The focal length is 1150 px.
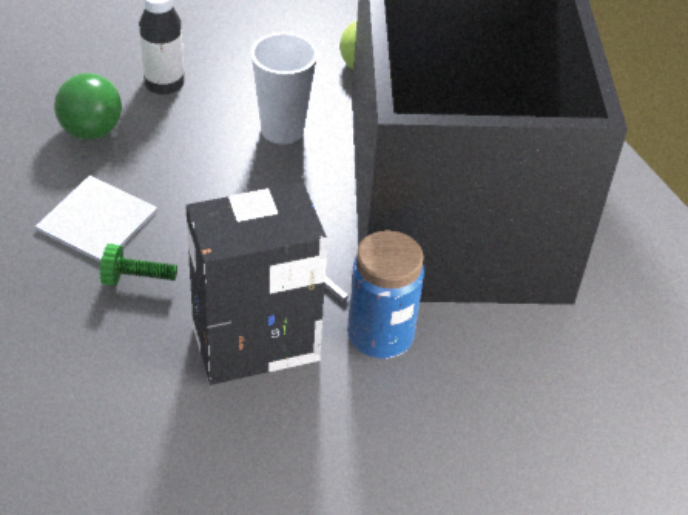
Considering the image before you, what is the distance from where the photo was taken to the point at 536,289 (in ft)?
3.508

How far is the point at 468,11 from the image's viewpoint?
118.2cm

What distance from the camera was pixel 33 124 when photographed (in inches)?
47.79

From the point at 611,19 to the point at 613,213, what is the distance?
1707mm

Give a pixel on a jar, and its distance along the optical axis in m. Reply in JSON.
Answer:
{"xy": [384, 293], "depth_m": 0.962}

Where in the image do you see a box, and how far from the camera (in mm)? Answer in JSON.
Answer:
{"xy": [256, 281], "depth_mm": 919}

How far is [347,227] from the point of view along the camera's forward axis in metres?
1.138

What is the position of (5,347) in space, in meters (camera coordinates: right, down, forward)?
(-0.300, 0.080, 1.017)

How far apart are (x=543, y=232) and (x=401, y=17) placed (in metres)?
0.307

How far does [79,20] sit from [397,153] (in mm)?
571

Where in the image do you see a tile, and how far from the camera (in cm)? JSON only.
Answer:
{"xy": [96, 218], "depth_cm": 111.9}

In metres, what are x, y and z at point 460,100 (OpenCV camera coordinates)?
(0.129, -0.174, 1.272)

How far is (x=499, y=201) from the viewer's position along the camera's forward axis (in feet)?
3.220

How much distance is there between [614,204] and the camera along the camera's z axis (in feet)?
3.871

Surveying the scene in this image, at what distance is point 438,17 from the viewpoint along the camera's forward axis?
3.892ft

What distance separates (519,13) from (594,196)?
0.289 m

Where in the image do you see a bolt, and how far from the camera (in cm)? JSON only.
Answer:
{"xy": [131, 267], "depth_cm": 105.7}

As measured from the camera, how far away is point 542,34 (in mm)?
1170

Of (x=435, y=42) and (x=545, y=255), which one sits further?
(x=435, y=42)
